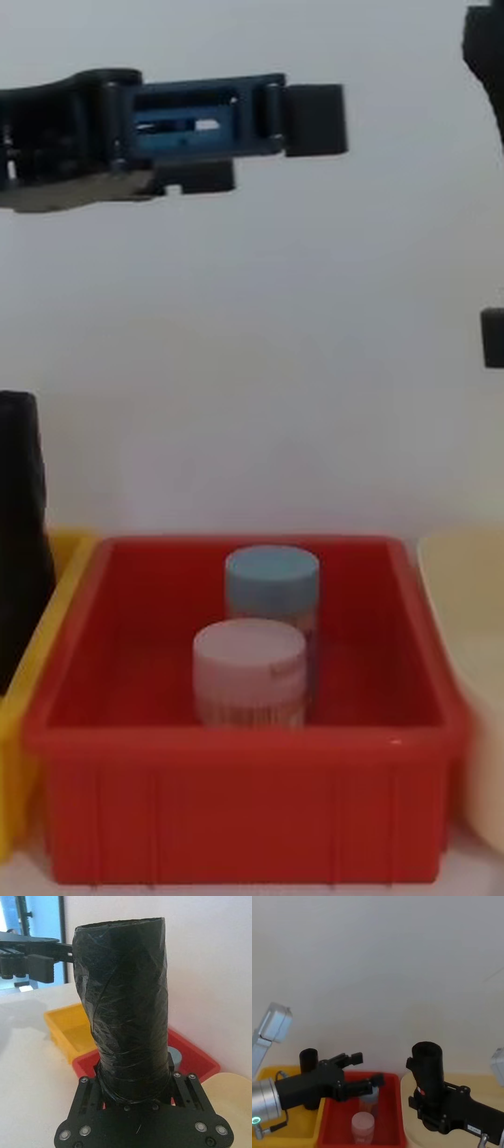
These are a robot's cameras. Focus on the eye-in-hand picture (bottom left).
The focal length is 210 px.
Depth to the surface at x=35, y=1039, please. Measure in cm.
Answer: approx. 51.8 centimeters
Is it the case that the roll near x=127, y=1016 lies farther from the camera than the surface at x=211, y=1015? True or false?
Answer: false
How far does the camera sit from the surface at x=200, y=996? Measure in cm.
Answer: approx. 43.3 centimeters
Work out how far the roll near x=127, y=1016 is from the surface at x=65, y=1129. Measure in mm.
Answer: approx. 65 millimeters
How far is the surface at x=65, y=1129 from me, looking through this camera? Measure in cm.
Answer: approx. 10.3 centimeters
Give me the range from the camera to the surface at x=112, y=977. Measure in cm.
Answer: approx. 8.7 centimeters
